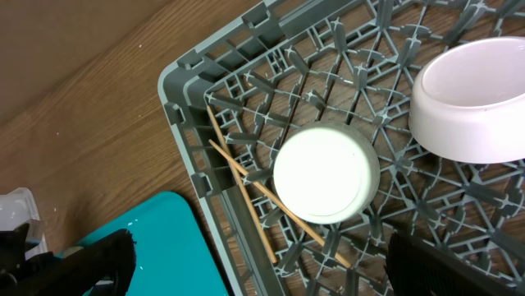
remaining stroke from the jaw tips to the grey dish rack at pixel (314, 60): 303 mm
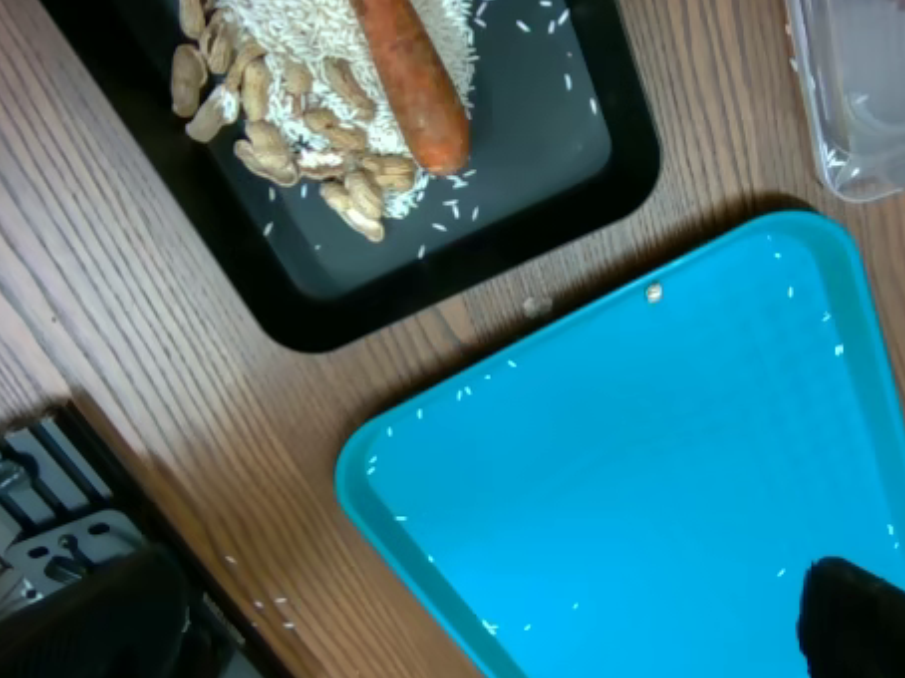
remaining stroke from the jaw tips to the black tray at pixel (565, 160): 237 mm
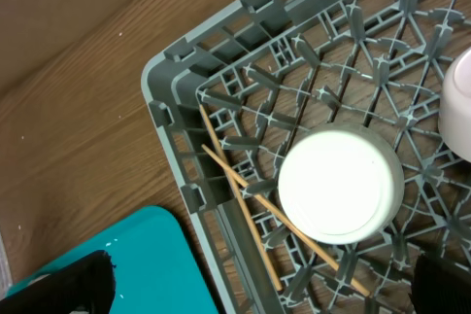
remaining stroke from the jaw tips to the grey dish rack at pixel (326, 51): 303 mm
